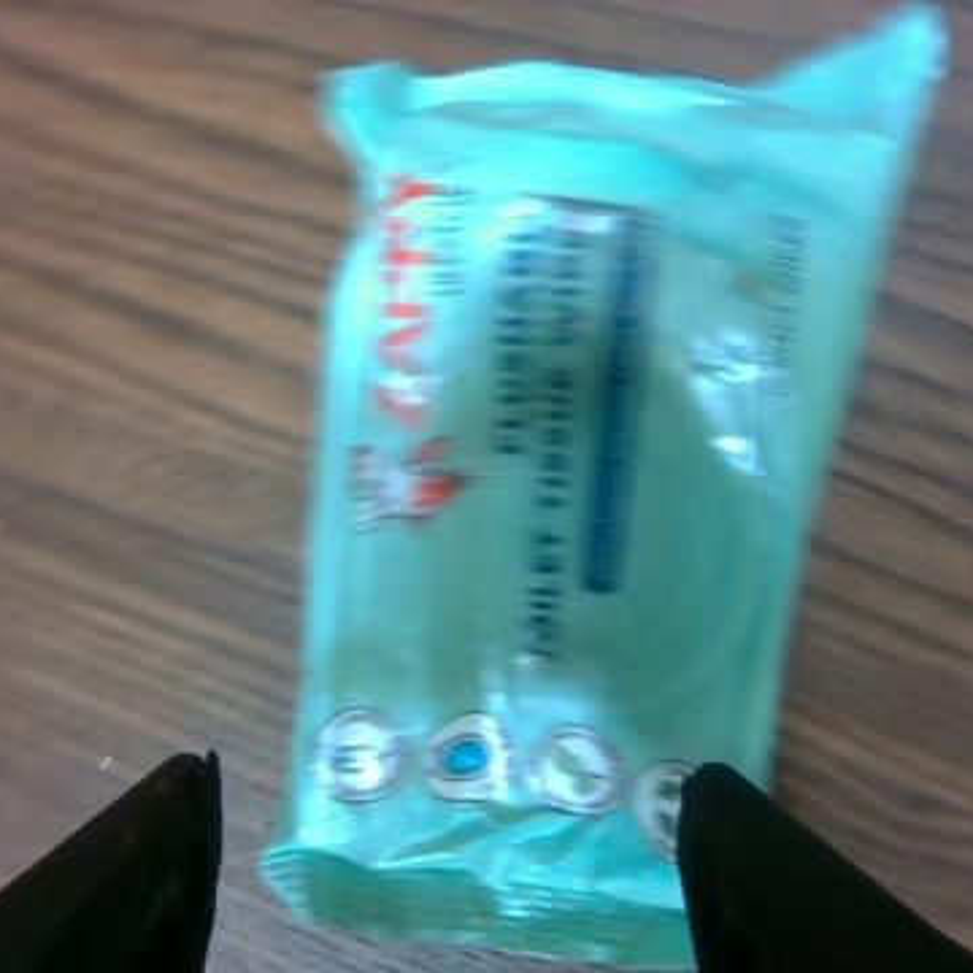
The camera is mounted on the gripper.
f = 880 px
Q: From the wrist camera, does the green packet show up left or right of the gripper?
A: Right.
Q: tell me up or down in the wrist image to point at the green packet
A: Up.
